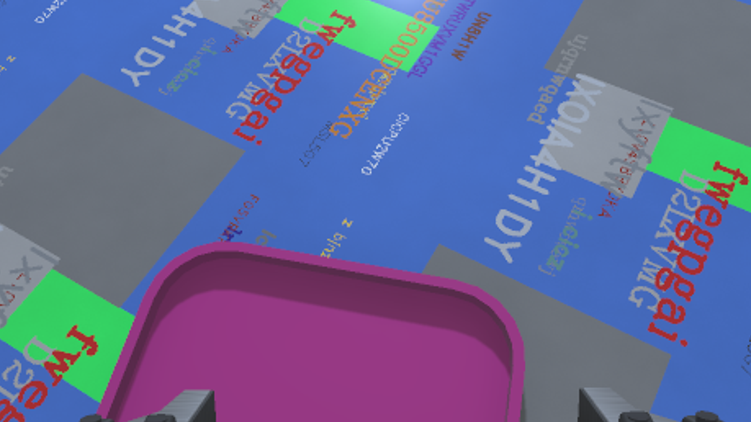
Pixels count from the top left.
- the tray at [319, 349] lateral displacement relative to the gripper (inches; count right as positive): -1.3
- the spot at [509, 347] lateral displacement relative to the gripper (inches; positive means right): +1.9
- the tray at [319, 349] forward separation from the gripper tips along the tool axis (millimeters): 102
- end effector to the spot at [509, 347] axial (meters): 0.099
